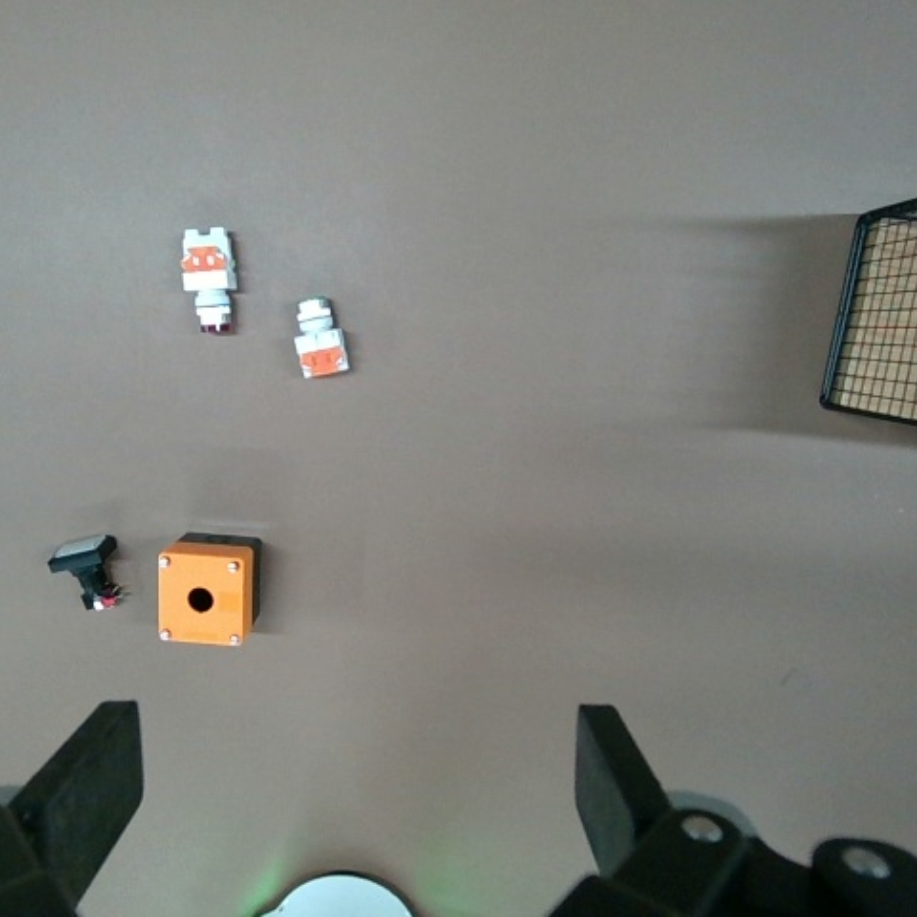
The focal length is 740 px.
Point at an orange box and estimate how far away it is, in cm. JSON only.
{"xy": [205, 572], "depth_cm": 60.7}
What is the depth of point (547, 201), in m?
0.60
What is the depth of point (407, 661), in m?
0.68
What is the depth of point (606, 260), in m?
0.61
